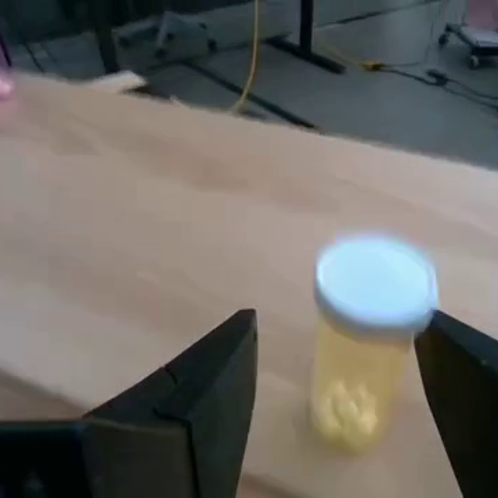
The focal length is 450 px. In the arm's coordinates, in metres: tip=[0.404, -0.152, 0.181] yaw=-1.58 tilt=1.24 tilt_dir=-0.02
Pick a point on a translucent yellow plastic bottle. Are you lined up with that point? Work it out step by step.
Translucent yellow plastic bottle: pixel (368, 345)
Going straight down, the gripper lands at: (344, 325)
Error right in the picture ~ 0.003 m
Error up in the picture ~ -0.012 m
Picture right, in the arm's axes = (cos(yaw), sin(yaw)) = (cos(-1.58), sin(-1.58)) = (-0.009, -1.000)
Picture up, in the arm's axes = (-sin(yaw), cos(yaw)) = (1.000, -0.009)
Move = error right * picture right + error up * picture up = 0.003 * (-0.009, -1.000) + (-0.012) * (1.000, -0.009) = (-0.012, -0.003) m
Target = tip + move = (0.404, -0.152) + (-0.012, -0.003) = (0.392, -0.155) m
Length of the move = sqrt((-0.012)**2 + (-0.003)**2) = 0.012 m
Lined up (within 0.02 m)? 0.012 < 0.02, so yes
